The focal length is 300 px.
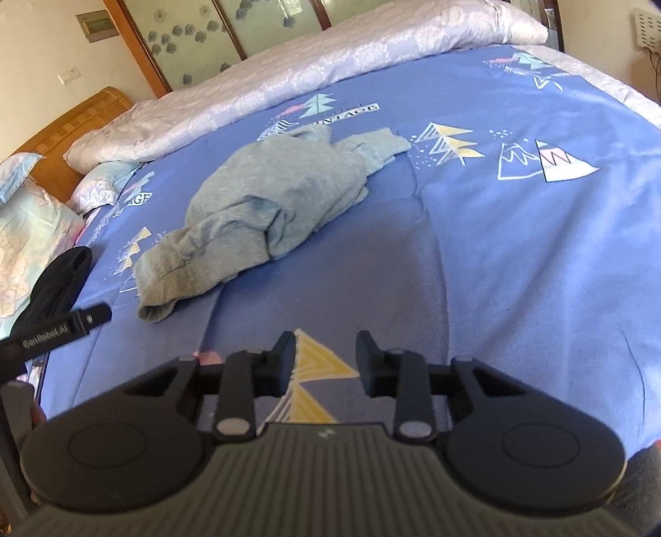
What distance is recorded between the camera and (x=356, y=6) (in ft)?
5.044

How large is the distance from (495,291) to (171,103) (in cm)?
165.2

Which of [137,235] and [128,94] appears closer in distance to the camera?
[137,235]

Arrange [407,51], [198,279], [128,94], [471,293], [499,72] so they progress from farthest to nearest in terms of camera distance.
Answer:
[128,94] → [407,51] → [499,72] → [198,279] → [471,293]

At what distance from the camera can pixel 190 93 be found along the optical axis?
4.207 feet

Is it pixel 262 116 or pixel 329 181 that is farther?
pixel 262 116

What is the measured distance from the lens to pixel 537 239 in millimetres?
227

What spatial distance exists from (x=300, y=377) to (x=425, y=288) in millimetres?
122

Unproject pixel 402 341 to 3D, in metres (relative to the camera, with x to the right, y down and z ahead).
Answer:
(0.057, 0.055, 0.219)

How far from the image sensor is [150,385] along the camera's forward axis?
0.072m

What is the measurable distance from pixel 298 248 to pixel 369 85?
545 mm

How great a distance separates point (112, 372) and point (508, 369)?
415 mm

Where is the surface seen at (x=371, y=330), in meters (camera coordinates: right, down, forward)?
(0.036, 0.049, 0.235)

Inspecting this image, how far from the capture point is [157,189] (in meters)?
0.708

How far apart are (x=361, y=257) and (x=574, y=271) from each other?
0.648 feet

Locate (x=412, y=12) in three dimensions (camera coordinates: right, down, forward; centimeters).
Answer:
(31.5, -91.8, 79.9)

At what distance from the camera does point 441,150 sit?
36.8cm

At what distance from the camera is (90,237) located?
0.723 metres

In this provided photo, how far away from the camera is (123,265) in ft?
1.610

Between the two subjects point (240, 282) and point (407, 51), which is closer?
point (240, 282)

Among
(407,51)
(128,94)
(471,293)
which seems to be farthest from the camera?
(128,94)

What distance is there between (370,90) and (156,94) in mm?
2132

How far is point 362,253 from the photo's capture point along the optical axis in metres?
0.296
